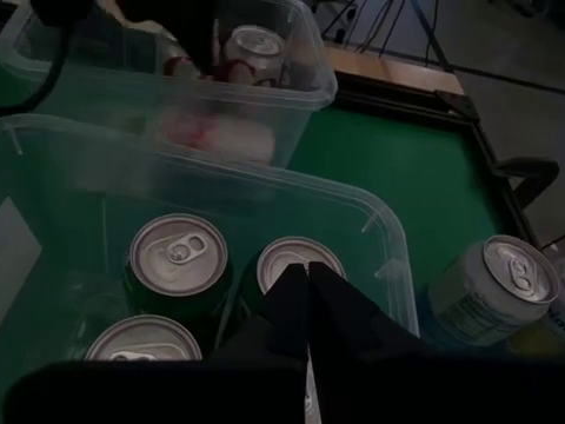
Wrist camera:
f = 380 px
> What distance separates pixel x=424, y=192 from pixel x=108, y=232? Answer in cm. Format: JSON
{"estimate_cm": 37.8}
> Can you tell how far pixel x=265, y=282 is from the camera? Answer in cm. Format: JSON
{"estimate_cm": 21.7}
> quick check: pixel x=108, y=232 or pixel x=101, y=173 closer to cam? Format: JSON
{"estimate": "pixel x=101, y=173"}
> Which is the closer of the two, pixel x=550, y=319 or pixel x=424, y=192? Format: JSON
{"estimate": "pixel x=550, y=319"}
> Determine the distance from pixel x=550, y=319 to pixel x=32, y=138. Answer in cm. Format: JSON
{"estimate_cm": 38.0}
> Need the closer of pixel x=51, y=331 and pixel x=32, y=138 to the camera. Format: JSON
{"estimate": "pixel x=32, y=138"}
